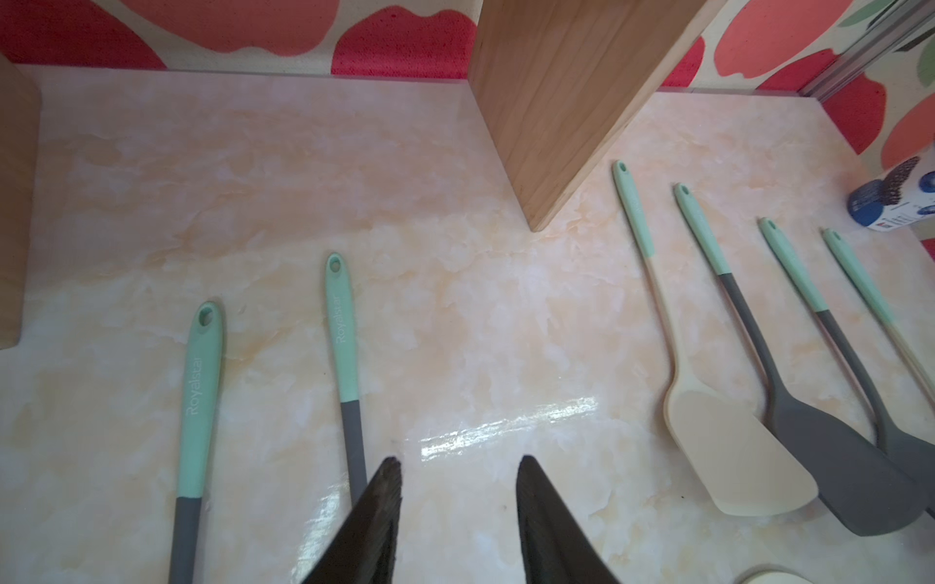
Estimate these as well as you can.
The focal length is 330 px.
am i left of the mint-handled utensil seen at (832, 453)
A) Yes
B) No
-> A
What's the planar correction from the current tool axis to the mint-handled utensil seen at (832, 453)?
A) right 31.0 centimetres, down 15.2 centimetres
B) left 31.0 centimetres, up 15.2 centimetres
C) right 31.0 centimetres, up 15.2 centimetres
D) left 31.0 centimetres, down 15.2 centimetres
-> A
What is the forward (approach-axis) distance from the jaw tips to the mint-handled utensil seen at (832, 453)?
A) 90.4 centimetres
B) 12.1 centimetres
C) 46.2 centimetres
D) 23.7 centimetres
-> B
